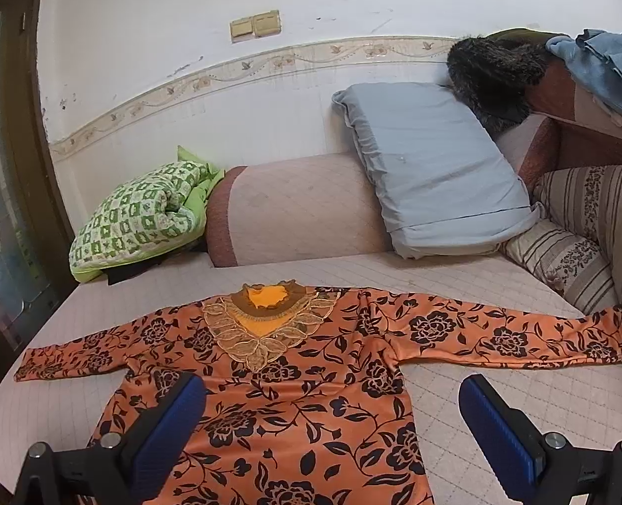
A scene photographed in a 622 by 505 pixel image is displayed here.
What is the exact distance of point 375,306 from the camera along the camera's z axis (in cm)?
51.7

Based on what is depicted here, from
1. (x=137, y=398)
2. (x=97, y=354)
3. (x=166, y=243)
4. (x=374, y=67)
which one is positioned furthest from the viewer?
(x=374, y=67)

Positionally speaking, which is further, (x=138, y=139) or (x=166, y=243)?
(x=138, y=139)

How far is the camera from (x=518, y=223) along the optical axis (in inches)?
22.95

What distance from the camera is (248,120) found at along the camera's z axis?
3.221ft

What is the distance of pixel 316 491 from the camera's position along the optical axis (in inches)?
9.67

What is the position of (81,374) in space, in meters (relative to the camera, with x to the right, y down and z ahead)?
(-0.468, 0.227, 0.452)

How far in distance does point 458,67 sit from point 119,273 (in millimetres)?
1174

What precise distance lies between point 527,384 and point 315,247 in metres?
0.579

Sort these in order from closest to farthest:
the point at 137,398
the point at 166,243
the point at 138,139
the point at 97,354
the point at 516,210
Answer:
the point at 137,398 < the point at 97,354 < the point at 516,210 < the point at 166,243 < the point at 138,139

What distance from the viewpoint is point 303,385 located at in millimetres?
384

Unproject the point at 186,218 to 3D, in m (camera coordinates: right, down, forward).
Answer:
(-0.320, -0.093, 0.747)

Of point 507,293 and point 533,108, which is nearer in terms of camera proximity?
point 507,293

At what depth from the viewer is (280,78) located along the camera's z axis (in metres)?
0.910

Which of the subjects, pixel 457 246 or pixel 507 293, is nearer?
pixel 507 293

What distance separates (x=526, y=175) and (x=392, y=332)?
1.944 ft

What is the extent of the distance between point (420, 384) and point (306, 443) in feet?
0.575

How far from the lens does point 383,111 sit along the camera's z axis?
0.744m

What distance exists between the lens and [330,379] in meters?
0.395

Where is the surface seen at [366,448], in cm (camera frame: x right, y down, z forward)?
(6.0, 21.5, 28.4)

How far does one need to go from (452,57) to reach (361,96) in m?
0.318

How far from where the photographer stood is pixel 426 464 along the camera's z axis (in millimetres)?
258

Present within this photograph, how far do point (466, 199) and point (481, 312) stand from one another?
266mm
